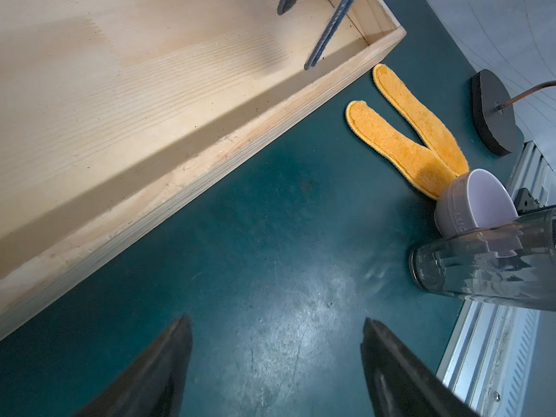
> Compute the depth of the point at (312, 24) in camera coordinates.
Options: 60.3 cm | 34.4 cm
34.4 cm
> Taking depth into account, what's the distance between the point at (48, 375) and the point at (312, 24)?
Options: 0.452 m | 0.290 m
0.452 m
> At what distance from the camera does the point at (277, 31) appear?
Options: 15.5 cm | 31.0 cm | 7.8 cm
31.0 cm
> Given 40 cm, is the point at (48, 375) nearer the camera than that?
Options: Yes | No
Yes
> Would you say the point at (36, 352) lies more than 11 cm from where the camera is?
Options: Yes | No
Yes
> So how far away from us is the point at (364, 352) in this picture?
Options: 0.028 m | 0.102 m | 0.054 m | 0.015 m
0.102 m
